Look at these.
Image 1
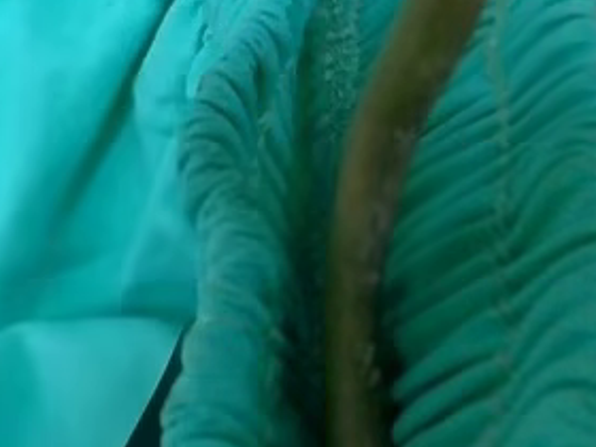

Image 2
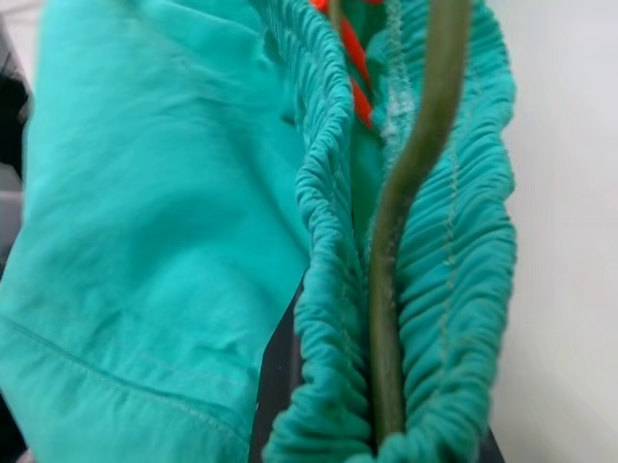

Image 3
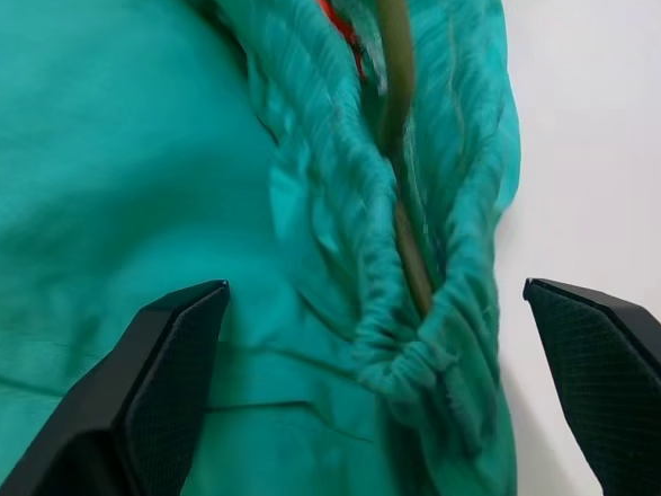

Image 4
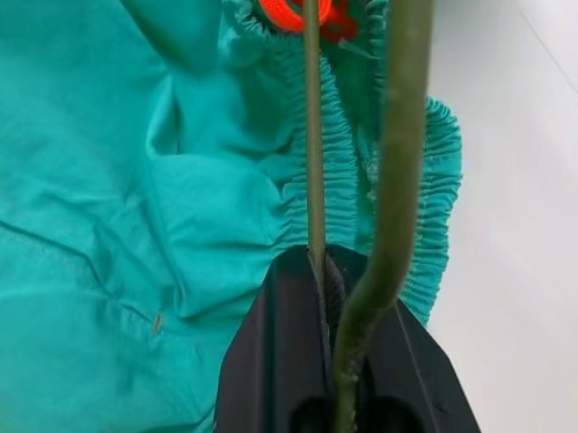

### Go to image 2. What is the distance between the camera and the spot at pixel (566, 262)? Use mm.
approx. 154 mm

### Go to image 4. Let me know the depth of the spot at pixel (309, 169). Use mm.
approx. 97 mm

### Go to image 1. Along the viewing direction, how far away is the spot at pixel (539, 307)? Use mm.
approx. 66 mm

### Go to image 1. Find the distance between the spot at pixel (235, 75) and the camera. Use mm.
approx. 69 mm

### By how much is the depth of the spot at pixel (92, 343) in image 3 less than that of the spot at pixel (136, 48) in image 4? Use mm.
40 mm

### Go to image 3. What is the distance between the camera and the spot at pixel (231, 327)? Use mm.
approx. 106 mm

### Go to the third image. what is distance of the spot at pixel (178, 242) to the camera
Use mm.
approx. 108 mm

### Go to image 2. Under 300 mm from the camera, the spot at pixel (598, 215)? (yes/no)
yes

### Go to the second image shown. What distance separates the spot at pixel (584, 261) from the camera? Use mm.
approx. 153 mm

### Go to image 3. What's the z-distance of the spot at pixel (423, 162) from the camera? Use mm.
approx. 94 mm

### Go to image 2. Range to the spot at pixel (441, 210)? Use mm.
approx. 66 mm

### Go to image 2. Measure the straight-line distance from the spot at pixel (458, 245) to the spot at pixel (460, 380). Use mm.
approx. 22 mm

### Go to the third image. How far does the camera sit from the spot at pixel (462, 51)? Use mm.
approx. 97 mm

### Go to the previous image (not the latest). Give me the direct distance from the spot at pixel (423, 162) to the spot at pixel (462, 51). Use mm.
approx. 27 mm

